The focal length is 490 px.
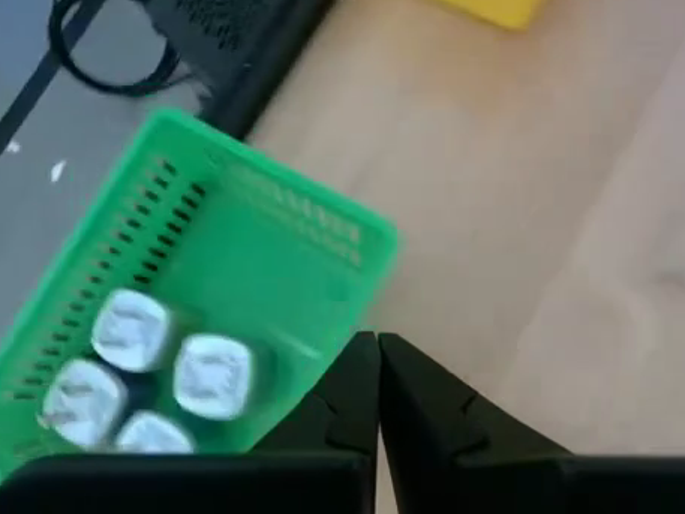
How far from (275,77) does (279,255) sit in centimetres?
8.8

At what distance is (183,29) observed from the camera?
24.5 centimetres

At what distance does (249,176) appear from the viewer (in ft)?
0.62

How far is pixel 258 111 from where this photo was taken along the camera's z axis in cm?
23.5

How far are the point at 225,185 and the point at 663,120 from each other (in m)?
0.19

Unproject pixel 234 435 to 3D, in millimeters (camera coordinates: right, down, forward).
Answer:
(-45, 75, 200)

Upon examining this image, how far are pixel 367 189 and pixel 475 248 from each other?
0.177 feet

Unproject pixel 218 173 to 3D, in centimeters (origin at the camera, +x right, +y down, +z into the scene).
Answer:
(-5.3, -3.6, 20.7)

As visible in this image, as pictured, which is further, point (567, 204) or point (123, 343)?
point (567, 204)

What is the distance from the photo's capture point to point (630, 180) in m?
0.20

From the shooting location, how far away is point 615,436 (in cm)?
18.5

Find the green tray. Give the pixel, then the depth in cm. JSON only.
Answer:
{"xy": [170, 313], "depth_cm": 18.8}

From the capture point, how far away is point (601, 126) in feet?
0.69

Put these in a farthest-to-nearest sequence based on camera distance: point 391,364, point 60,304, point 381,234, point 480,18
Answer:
1. point 480,18
2. point 60,304
3. point 381,234
4. point 391,364

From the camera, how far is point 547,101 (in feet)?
0.71

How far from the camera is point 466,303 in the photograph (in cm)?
20.4

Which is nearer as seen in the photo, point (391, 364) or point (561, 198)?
point (391, 364)

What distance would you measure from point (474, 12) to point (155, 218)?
173 mm
